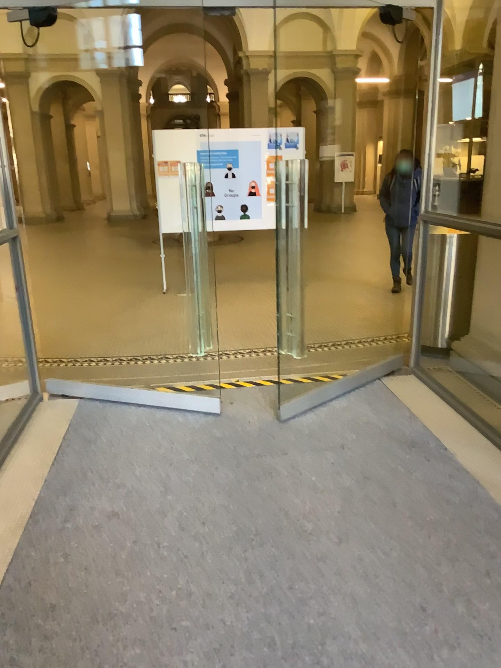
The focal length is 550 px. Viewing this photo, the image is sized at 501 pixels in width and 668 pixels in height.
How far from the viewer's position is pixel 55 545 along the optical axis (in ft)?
7.56

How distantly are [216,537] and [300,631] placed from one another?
59 centimetres

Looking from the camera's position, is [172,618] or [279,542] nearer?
[172,618]

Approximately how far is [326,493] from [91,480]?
1.17 m

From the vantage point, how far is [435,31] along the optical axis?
350cm

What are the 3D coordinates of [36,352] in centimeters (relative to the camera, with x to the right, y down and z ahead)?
(-175, 21, 455)

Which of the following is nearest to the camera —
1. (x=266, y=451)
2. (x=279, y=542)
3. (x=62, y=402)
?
(x=279, y=542)

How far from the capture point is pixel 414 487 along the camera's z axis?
2.63 metres

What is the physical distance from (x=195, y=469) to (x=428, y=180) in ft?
8.10

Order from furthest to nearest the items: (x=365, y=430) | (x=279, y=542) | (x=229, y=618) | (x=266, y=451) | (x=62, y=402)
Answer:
(x=62, y=402), (x=365, y=430), (x=266, y=451), (x=279, y=542), (x=229, y=618)

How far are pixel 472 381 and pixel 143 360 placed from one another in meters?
2.47

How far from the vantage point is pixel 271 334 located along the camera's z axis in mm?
4945

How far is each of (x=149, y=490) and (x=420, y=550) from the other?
126cm

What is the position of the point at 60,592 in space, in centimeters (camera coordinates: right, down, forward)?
(-70, 98, 204)

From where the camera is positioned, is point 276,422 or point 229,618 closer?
point 229,618

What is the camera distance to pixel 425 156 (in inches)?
146

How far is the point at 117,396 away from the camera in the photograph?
3.74 metres

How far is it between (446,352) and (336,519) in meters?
2.41

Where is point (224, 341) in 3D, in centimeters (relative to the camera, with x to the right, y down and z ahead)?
(-22, 13, 476)

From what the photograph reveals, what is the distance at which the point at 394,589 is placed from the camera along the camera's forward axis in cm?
201

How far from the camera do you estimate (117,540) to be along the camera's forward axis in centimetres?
232

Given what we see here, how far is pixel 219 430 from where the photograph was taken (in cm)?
330

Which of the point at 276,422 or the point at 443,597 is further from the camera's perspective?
the point at 276,422
